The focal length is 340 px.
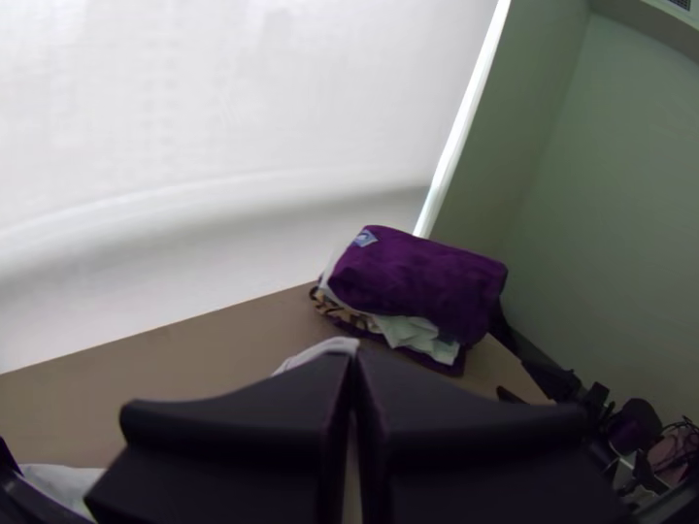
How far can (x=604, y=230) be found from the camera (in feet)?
4.41

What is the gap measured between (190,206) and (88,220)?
188mm

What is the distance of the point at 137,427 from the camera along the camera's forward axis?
1.47 inches

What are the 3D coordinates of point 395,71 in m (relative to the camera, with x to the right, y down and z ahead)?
(0.102, -0.427, 0.658)

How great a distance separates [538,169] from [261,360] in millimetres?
1702

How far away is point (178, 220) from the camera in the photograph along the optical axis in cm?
53.6

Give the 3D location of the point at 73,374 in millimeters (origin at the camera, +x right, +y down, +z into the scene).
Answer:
(-451, 180, 384)

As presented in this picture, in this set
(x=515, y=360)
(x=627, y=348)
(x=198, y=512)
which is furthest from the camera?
(x=627, y=348)

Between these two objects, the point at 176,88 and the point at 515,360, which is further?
the point at 515,360

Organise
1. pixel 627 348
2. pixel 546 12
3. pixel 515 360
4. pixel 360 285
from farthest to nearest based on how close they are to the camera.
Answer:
1. pixel 627 348
2. pixel 546 12
3. pixel 515 360
4. pixel 360 285

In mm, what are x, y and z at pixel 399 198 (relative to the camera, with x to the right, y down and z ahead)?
(145, -185, 957)

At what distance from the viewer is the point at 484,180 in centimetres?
117.1

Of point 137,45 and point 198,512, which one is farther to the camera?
point 137,45

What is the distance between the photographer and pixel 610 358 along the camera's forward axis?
1.39 metres

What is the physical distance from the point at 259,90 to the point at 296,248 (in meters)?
0.39

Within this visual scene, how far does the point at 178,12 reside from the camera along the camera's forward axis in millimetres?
324

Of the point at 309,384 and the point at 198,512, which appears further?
the point at 309,384

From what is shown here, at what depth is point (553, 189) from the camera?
1528mm

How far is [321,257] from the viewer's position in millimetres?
868

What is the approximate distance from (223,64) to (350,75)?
10.50 inches

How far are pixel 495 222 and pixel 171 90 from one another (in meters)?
1.49

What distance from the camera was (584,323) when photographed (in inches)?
59.36

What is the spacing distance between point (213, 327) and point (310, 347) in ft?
0.59
